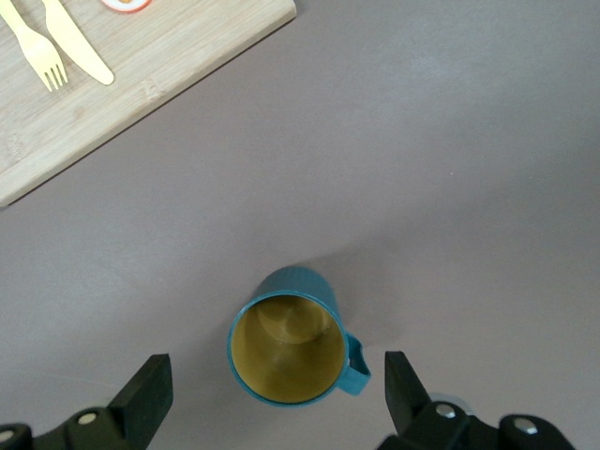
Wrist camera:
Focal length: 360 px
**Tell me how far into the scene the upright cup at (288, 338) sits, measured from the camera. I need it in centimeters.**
Approx. 33.4 centimeters

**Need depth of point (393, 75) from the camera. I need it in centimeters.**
Approx. 31.4 centimeters

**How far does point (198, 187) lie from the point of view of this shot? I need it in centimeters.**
Approx. 33.2 centimeters

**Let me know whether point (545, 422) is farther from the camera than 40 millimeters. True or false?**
True

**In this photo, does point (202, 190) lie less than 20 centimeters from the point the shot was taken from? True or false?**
False

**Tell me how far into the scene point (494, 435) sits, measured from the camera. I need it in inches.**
Approx. 3.9 inches

